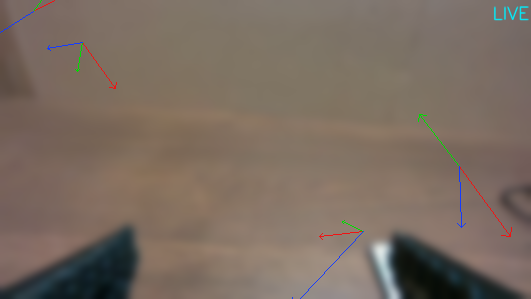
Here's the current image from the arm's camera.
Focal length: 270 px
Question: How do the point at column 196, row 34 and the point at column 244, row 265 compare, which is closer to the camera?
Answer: point at column 244, row 265

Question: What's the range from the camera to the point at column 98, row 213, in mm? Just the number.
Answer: 325

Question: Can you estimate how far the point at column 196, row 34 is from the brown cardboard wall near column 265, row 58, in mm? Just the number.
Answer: 148

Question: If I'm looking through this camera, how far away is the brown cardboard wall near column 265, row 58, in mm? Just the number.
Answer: 562

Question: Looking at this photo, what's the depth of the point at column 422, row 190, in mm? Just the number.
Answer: 413

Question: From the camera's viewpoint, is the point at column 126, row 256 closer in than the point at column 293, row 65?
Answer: Yes

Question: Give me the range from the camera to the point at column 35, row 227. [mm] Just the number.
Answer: 300

